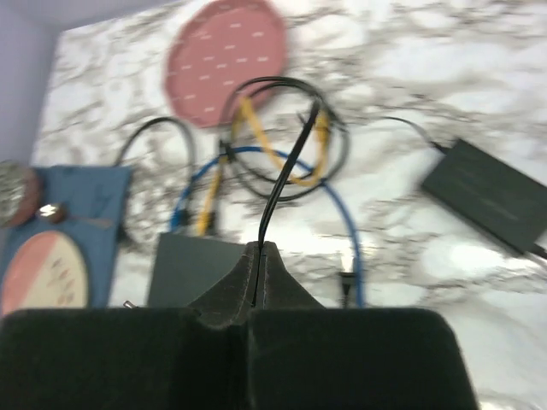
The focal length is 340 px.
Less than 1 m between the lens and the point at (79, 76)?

yes

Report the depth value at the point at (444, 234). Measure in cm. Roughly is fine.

It's about 33 cm away.

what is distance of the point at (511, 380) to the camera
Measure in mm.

It's 287 mm away.

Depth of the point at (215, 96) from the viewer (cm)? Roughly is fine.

Roughly 46 cm from the viewpoint.

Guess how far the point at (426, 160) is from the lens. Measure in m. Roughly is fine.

About 0.35 m.

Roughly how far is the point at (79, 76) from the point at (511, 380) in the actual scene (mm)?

The distance is about 768 mm.

